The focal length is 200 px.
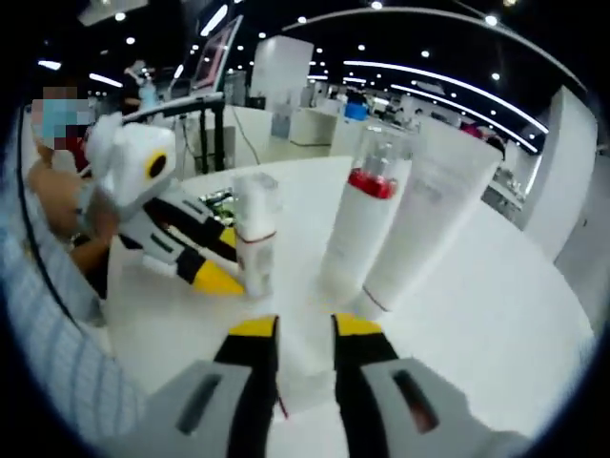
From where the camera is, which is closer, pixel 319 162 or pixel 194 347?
pixel 194 347

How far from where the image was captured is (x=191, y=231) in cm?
18.7

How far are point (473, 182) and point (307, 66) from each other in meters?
4.365

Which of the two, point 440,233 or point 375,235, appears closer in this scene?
point 440,233

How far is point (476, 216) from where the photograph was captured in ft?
1.733

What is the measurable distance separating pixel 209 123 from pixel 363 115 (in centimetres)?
209.3

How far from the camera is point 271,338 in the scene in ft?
0.268

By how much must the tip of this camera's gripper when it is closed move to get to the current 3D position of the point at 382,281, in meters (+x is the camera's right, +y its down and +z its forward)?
(0.055, -0.009, 0.031)

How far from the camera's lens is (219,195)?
34.6cm

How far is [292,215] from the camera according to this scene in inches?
13.10

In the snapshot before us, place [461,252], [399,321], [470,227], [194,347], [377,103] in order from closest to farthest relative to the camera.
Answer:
[194,347], [399,321], [461,252], [470,227], [377,103]

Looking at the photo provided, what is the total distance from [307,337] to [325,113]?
3.141m

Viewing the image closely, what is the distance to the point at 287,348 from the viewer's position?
6.17 inches

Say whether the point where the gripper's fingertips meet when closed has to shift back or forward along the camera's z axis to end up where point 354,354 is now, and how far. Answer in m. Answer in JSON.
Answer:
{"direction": "back", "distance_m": 0.056}

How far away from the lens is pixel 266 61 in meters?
2.785

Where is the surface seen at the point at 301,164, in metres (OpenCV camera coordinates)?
(-0.010, -0.182, 0.552)

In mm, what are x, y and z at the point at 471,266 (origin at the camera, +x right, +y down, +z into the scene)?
(330, 76, 290)

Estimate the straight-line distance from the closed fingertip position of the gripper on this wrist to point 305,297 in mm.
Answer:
83

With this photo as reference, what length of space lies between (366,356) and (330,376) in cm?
10.4

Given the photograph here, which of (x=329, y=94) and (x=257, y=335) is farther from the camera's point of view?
(x=329, y=94)

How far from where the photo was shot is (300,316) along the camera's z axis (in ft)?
0.616

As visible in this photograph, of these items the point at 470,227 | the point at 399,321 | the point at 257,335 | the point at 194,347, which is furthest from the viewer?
the point at 470,227

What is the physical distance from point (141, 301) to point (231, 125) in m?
1.840

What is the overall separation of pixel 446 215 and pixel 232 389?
0.455ft

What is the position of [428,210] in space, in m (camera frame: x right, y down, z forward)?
(0.081, -0.012, 0.113)

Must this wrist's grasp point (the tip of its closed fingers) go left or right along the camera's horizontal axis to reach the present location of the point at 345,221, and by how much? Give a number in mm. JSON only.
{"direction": "right", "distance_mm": 23}

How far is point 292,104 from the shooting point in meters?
3.328
